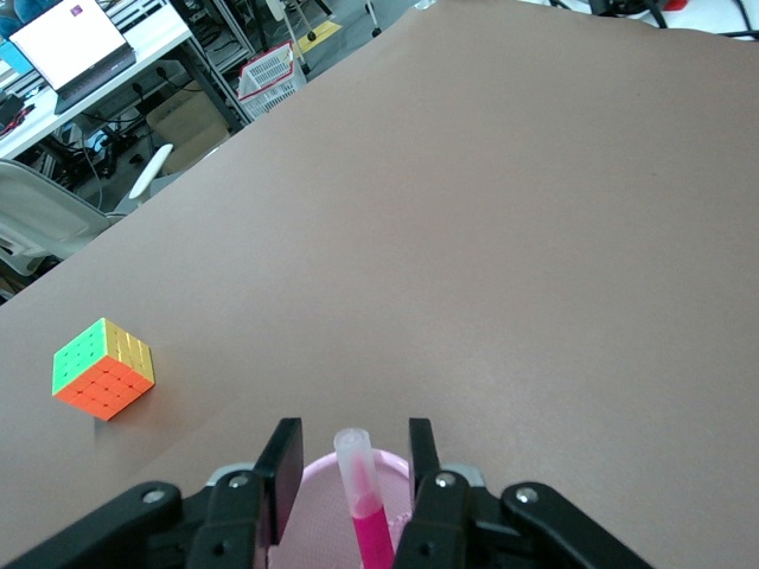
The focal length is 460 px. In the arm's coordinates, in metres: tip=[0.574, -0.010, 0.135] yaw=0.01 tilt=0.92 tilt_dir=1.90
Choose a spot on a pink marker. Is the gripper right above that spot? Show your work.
Pink marker: pixel (367, 511)
Going straight down, the gripper lands at: (459, 552)
Error right in the picture ≈ -0.011 m
Error up in the picture ≈ -0.005 m (as if seen from straight overhead; perspective puts the point's pixel above the landing spot)
Picture right, in the arm's axes = (cos(yaw), sin(yaw)) = (cos(0.01), sin(0.01)) = (1.000, 0.010)
Picture up, in the arm's axes = (-sin(yaw), cos(yaw)) = (-0.010, 1.000)
Move = error right × picture right + error up × picture up = -0.011 × (1.000, 0.010) + (-0.005) × (-0.010, 1.000) = (-0.011, -0.005) m
Goal = tip + move = (0.574, -0.010) + (-0.011, -0.005) = (0.563, -0.015) m
Length of the move = √((-0.011)² + (-0.005)²) = 0.012 m
Lined up (within 0.02 m)? 0.012 < 0.02, so yes
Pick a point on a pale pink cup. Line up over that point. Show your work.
Pale pink cup: pixel (316, 512)
Going straight down, the gripper lands at: (459, 552)
Error right in the picture ≈ -0.049 m
Error up in the picture ≈ 0.006 m
Picture right, in the arm's axes = (cos(yaw), sin(yaw)) = (cos(0.01), sin(0.01)) = (1.000, 0.010)
Picture up, in the arm's axes = (-sin(yaw), cos(yaw)) = (-0.010, 1.000)
Move = error right × picture right + error up × picture up = -0.049 × (1.000, 0.010) + 0.006 × (-0.010, 1.000) = (-0.049, 0.006) m
Goal = tip + move = (0.574, -0.010) + (-0.049, 0.006) = (0.525, -0.004) m
Length of the move = √((-0.049)² + 0.006²) = 0.049 m
Lined up before moving (within 0.02 m)? 0.049 ≥ 0.02, so no
